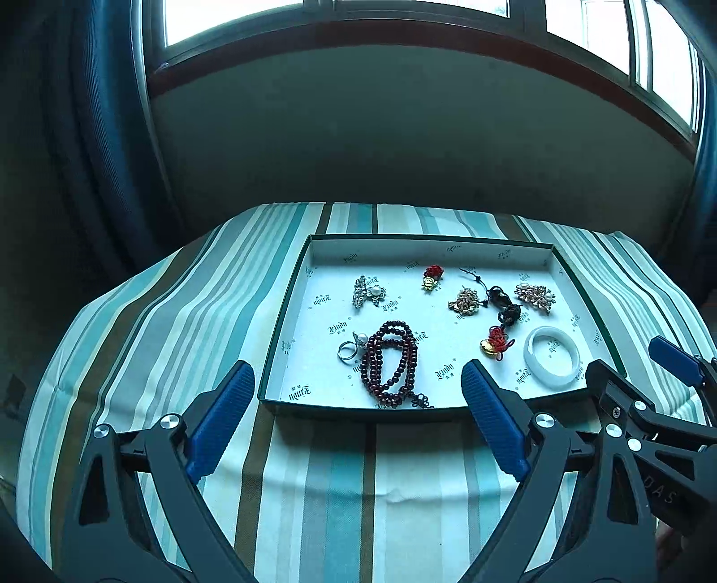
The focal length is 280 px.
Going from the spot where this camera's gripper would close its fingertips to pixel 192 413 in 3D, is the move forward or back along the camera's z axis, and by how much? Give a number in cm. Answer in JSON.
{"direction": "back", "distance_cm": 5.9}

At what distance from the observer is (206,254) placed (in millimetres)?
411

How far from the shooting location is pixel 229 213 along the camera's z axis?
752 millimetres

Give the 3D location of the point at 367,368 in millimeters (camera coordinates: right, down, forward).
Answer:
(8, 67, 232)

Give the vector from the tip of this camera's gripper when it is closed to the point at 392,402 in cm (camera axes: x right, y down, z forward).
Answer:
(2.7, 5.2, 7.1)

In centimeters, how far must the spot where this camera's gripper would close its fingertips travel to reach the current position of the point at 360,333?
11.2

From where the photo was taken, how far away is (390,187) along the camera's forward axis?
68.1 cm

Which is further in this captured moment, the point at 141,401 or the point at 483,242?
the point at 483,242

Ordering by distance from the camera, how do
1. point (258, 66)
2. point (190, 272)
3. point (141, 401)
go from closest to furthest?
point (141, 401) → point (190, 272) → point (258, 66)

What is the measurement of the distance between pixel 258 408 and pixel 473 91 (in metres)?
0.72

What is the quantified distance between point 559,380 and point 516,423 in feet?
0.63

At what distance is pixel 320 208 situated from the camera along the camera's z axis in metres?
0.49

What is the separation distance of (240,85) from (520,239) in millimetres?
708

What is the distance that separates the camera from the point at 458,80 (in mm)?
466

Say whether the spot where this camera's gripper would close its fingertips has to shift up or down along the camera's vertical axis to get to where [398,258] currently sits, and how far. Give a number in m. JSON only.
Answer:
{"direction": "up", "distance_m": 0.074}

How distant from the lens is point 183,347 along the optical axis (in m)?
0.25

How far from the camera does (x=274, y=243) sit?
1.351 ft

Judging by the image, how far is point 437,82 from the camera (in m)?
0.48

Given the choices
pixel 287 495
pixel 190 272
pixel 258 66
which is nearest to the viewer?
pixel 287 495

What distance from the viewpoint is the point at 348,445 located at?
0.18m

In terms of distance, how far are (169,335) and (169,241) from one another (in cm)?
55.6

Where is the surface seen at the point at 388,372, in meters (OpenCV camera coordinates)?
(0.026, 0.070, 0.229)

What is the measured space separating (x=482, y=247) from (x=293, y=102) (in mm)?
547

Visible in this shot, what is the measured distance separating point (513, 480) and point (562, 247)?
0.41 metres

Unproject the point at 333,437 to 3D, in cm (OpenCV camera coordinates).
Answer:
(-1.9, 11.2, 18.9)

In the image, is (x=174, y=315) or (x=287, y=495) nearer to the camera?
(x=287, y=495)

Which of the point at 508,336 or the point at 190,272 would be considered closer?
the point at 508,336
